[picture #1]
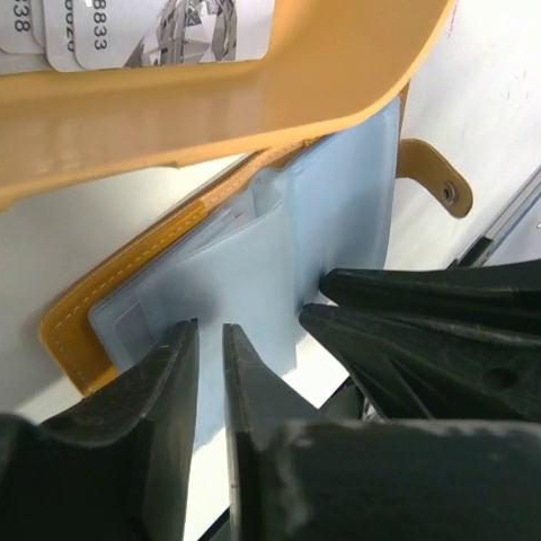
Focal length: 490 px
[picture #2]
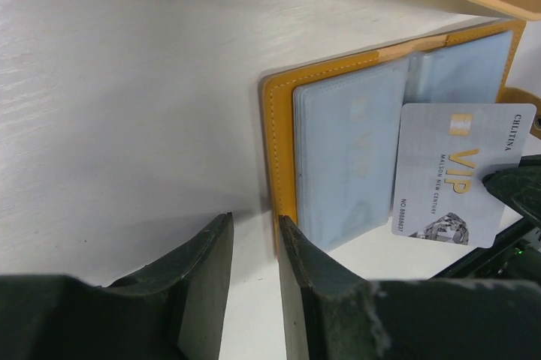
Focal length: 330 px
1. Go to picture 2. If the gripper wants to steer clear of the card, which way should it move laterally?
left
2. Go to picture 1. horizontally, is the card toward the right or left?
left
